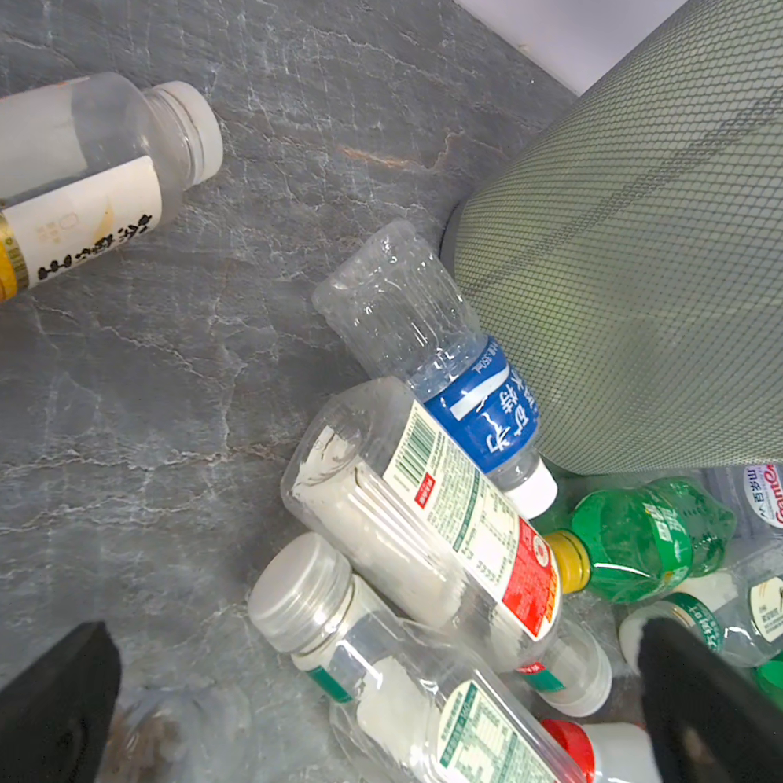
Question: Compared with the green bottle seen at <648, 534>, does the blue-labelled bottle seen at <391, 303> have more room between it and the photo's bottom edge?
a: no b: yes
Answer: b

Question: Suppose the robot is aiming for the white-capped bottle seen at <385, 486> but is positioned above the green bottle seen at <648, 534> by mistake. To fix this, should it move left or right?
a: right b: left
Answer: b

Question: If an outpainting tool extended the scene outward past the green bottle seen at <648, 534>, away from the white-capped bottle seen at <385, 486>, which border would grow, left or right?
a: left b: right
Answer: b

